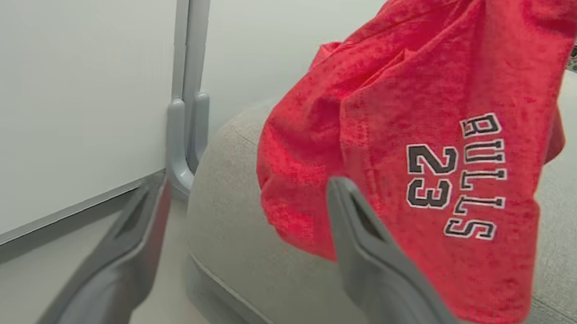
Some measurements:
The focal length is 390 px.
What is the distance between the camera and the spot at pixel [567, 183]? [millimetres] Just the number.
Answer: 489
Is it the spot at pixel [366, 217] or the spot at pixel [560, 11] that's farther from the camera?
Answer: spot at pixel [560, 11]
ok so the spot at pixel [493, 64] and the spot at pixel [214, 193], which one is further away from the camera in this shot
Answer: spot at pixel [214, 193]
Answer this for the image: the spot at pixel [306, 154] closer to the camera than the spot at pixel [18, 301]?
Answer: Yes
